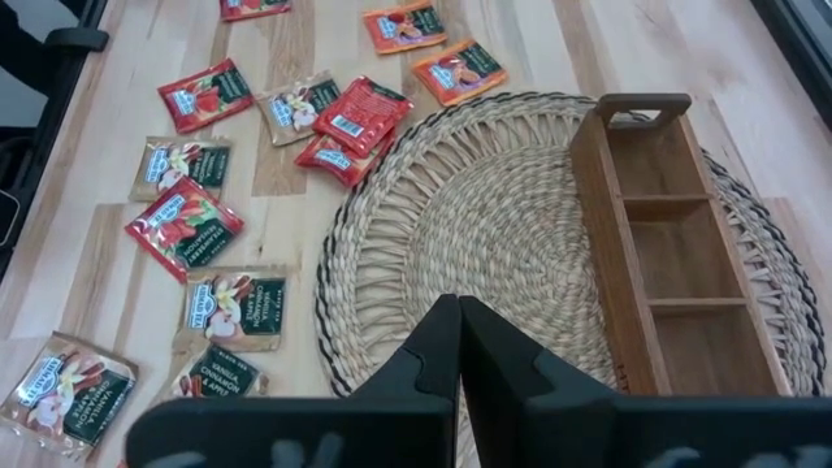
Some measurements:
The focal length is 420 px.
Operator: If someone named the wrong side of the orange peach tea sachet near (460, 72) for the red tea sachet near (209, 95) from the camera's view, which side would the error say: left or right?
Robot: Right.
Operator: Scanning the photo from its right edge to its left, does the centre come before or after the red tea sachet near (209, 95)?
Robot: Before.
